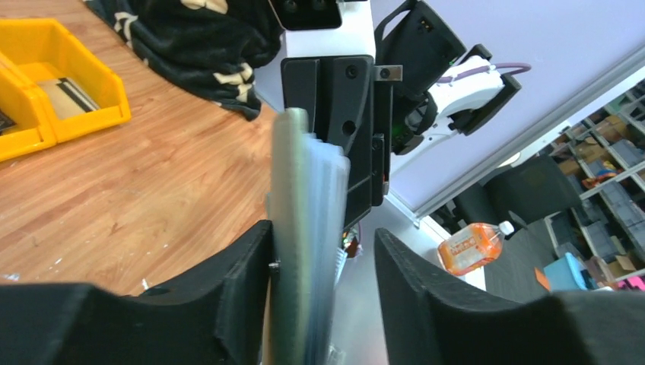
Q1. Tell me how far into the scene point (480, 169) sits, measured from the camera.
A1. Around 850 mm

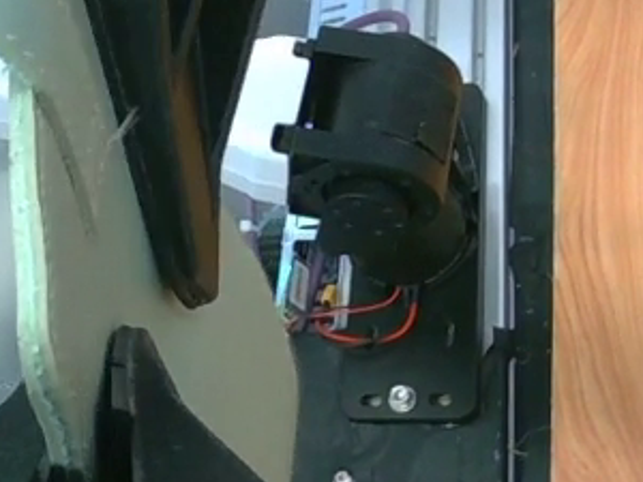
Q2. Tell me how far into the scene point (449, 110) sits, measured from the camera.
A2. Around 418 mm

